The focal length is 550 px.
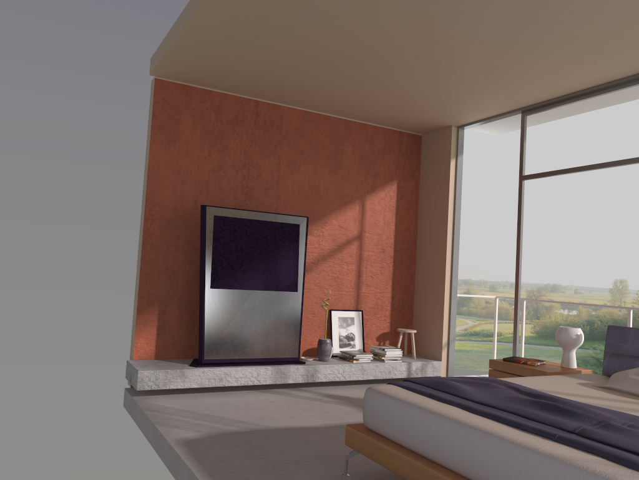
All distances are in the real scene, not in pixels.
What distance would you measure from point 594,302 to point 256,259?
20184 millimetres

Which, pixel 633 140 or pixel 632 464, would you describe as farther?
pixel 633 140

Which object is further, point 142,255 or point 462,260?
point 462,260

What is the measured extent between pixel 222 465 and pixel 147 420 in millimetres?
1279

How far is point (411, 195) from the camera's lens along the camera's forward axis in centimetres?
724

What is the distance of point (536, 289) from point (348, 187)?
59.3 ft

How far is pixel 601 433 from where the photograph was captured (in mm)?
2457

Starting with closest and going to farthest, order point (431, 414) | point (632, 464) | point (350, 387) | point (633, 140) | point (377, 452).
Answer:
point (632, 464)
point (431, 414)
point (377, 452)
point (350, 387)
point (633, 140)

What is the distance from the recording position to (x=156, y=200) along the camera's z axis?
18.6 ft

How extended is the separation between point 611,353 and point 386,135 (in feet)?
12.5

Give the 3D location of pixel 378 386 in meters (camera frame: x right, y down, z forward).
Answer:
(0.36, 0.91, 3.42)

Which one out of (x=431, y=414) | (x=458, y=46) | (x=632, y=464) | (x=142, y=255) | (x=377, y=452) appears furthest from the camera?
(x=142, y=255)

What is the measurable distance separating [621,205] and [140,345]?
21750mm

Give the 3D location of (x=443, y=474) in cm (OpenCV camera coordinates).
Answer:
(60, 113, 268)

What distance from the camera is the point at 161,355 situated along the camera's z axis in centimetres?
565

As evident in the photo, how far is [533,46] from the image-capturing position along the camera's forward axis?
14.6 feet

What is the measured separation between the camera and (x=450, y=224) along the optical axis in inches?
268

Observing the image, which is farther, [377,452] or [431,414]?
[377,452]

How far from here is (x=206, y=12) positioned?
13.8 ft

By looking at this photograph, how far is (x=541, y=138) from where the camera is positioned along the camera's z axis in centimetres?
2289

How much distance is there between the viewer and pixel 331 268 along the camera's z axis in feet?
21.8

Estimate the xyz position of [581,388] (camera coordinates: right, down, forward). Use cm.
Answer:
(177, 100, 374)

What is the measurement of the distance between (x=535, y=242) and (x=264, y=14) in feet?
68.1
